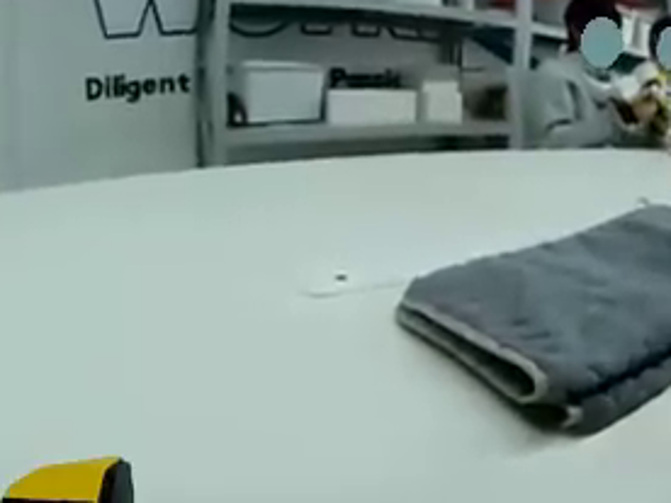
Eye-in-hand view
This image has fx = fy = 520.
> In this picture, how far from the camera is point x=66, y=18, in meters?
2.04
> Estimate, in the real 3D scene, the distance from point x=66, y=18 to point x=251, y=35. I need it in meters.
0.96
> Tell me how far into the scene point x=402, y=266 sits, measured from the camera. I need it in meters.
0.44
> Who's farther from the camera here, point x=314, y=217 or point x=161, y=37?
point x=161, y=37
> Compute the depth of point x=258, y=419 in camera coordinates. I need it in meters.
0.24
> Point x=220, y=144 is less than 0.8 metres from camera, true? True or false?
false
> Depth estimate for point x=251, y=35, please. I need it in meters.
2.45
